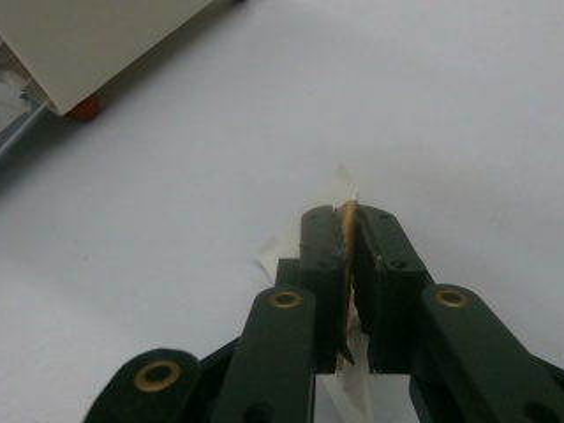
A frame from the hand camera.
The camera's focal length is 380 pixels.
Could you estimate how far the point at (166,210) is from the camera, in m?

0.159 m

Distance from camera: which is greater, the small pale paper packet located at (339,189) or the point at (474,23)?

the point at (474,23)

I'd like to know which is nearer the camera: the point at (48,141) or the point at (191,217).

the point at (191,217)

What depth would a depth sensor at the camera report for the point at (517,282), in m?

0.125 m

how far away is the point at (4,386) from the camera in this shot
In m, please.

0.129 m

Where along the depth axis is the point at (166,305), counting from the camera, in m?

0.137 m

